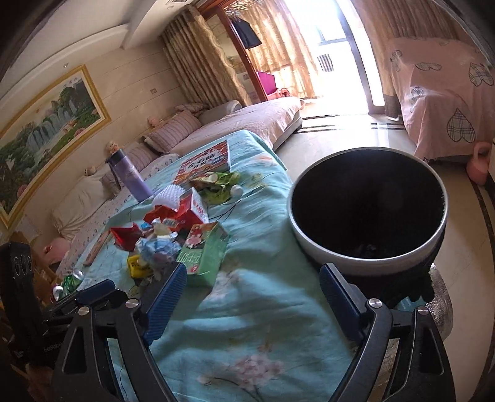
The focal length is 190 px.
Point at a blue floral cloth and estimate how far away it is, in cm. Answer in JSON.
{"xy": [263, 337], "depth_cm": 13.8}
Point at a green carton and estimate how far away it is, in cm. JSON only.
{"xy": [201, 254], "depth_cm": 21.7}
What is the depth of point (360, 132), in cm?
137.8
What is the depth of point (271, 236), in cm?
21.6
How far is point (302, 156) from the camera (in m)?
1.418
